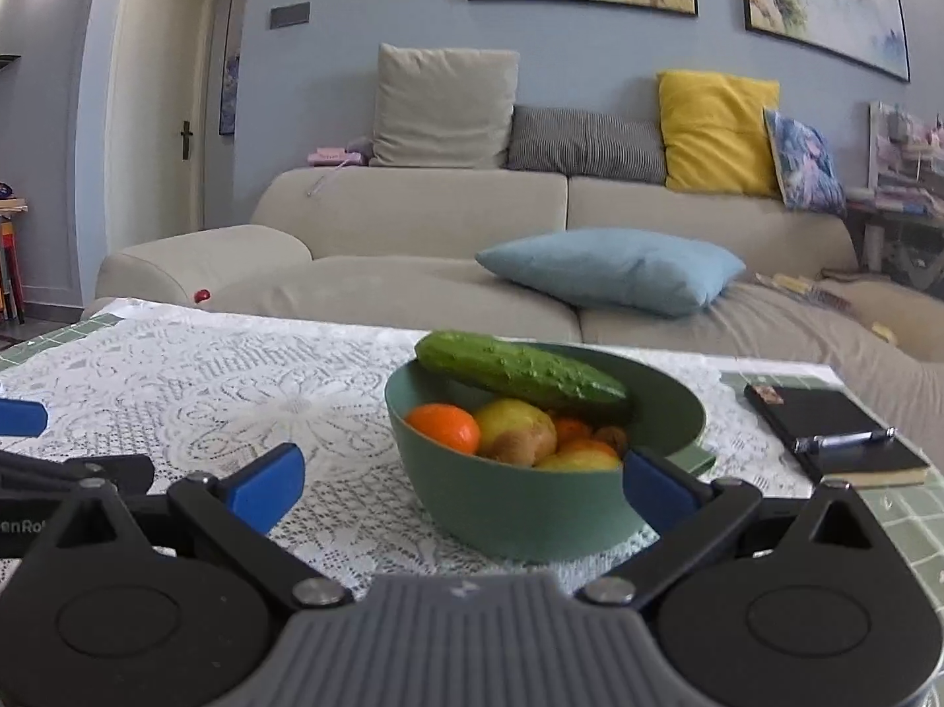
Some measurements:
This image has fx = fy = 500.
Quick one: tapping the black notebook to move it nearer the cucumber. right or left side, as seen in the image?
Right.

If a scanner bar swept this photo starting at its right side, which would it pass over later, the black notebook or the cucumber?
The cucumber.

